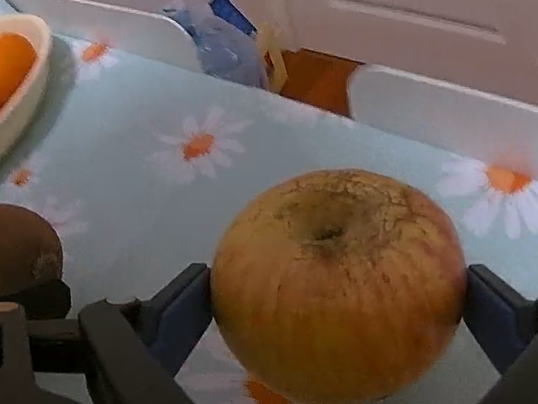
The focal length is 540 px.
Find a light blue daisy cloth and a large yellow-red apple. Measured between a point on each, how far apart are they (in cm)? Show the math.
Light blue daisy cloth: pixel (141, 156), depth ≈ 26.7 cm
Large yellow-red apple: pixel (340, 273), depth ≈ 11.0 cm
Offset in the image plane ≈ 10.4 cm
Depth offset = 26.7 − 11.0 = 15.7 cm
Total distance = √(offset in the image plane² + depth offset²) = √(10.4² + 15.7²) = 18.8 cm
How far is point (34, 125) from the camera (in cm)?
30.4
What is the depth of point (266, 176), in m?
0.244
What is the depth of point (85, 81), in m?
0.326
